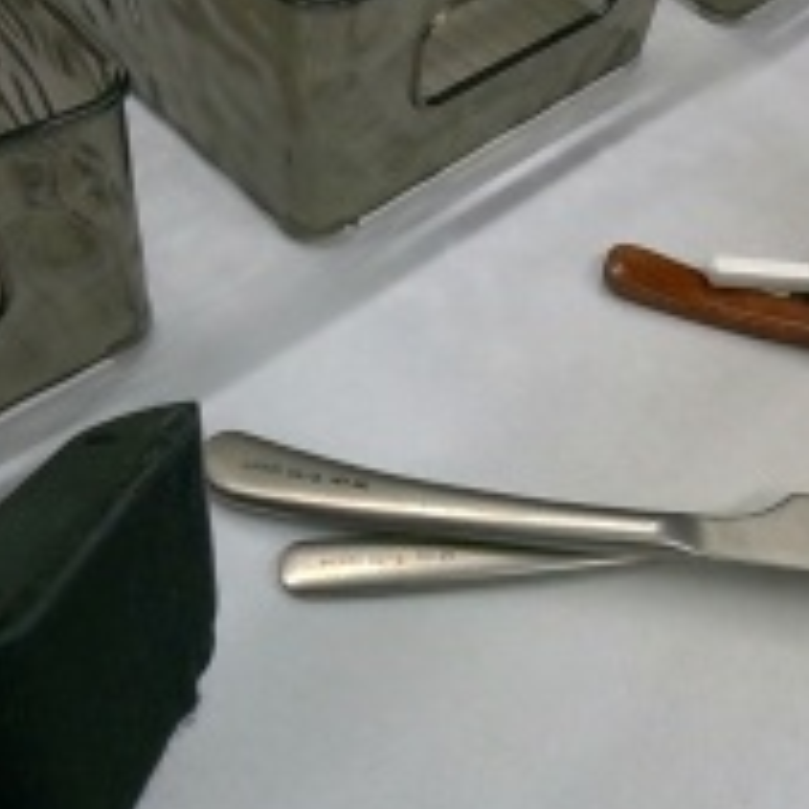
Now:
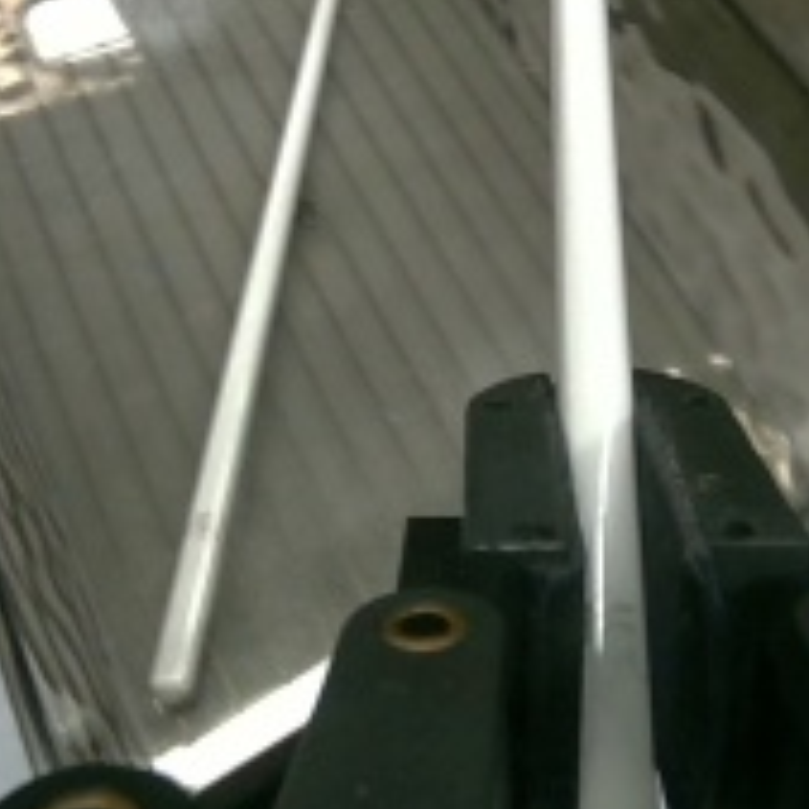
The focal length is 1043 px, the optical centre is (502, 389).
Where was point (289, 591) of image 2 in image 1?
out of view
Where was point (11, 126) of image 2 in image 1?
out of view
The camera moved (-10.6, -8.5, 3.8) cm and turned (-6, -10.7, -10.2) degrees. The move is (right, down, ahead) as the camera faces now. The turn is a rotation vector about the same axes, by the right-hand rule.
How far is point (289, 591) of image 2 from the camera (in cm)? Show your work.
Same point in image 1: out of view, so can't triangulate
Estimated depth ≈ 20.8 cm
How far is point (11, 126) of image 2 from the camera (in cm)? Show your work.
Same point in image 1: out of view, so can't triangulate
Estimated depth ≈ 25.5 cm
